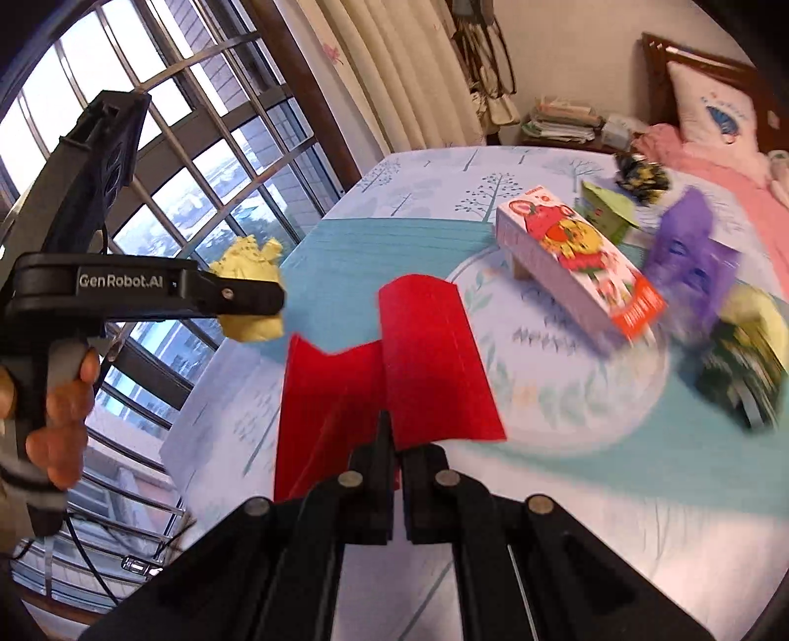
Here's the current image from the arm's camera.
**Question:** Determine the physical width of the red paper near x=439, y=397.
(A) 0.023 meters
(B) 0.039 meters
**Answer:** (B) 0.039 meters

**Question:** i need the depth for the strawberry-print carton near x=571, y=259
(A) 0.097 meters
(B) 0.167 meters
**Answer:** (B) 0.167 meters

